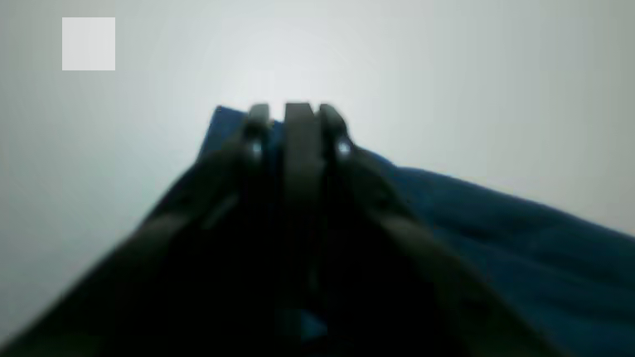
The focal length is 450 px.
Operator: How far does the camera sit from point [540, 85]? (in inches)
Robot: The camera is 9.1 in from point [540, 85].
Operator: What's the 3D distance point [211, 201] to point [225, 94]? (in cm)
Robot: Just about 12.2 cm.
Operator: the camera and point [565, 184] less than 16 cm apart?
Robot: no
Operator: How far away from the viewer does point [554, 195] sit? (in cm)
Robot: Around 20.4 cm.
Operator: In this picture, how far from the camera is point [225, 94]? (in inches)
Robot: The depth is 7.9 in.
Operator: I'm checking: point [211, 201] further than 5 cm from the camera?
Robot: yes
